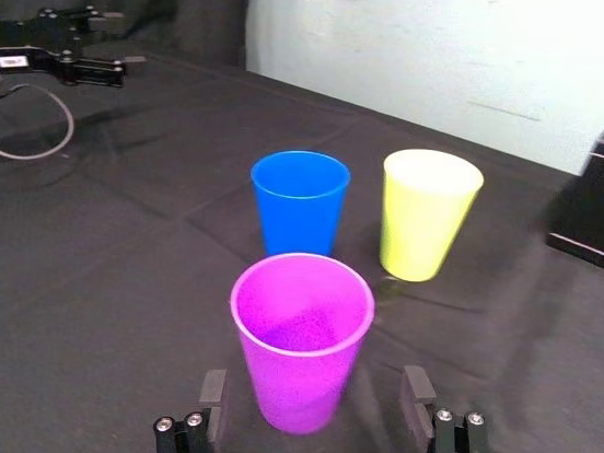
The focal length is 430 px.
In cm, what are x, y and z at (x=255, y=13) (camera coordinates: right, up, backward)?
(-10.9, 49.5, -101.5)

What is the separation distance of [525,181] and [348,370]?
1.157 feet

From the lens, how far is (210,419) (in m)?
0.149

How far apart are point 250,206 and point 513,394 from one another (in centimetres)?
25.6

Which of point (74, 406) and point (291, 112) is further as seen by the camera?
point (291, 112)

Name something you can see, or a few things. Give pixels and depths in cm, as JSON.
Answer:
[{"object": "purple cup", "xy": [302, 340], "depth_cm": 24.2}, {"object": "blue cup", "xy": [300, 201], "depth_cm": 26.4}]

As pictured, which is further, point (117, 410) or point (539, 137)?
point (539, 137)

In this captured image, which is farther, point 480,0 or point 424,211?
point 480,0

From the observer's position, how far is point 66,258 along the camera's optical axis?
13.04 inches

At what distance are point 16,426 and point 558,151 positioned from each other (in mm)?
783

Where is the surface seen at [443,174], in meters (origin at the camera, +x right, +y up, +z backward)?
(0.100, 0.036, -0.308)

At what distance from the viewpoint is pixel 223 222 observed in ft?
1.238

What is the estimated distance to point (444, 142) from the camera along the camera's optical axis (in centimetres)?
52.1

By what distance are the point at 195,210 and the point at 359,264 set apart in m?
0.158

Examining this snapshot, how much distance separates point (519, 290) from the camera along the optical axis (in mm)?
324

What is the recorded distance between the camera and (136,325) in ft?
0.921

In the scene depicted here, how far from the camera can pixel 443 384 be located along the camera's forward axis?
25.5 cm

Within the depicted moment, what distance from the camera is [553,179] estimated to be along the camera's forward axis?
459 mm
